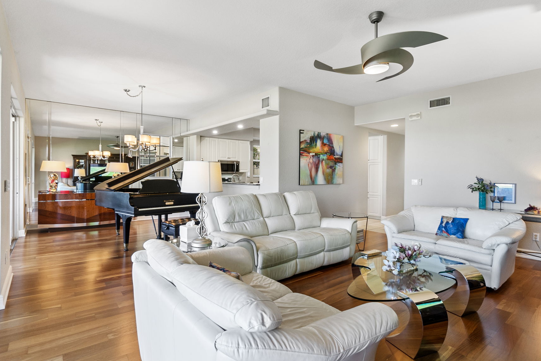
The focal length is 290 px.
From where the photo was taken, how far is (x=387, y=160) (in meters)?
7.64

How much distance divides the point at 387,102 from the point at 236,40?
12.6ft

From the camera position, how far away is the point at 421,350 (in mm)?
1947

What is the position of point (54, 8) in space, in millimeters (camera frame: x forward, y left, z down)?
(2596, 1971, -1564)

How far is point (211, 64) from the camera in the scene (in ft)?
12.9

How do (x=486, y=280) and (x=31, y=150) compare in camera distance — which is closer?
(x=486, y=280)

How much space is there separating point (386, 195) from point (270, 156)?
3.88m

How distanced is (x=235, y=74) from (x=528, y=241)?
4.90 meters

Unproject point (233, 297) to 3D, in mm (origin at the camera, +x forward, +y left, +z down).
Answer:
(1065, 135, 425)

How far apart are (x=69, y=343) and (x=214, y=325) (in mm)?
1659

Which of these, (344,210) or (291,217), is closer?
(291,217)

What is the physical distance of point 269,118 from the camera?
5269 mm

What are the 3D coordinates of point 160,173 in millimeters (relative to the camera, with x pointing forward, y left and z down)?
(7286, 2781, -187)

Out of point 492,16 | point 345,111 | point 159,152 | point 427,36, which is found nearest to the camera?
point 427,36

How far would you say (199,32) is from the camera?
3052 millimetres

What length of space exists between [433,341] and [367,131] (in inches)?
217

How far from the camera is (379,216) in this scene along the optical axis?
7.70 m

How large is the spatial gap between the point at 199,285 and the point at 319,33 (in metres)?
2.88

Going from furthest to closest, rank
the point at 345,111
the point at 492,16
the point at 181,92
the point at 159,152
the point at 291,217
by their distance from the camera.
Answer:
the point at 159,152 > the point at 345,111 > the point at 181,92 > the point at 291,217 > the point at 492,16

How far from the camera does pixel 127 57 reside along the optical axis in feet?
12.1

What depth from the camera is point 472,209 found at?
13.2ft

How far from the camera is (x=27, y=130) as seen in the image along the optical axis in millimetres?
5830
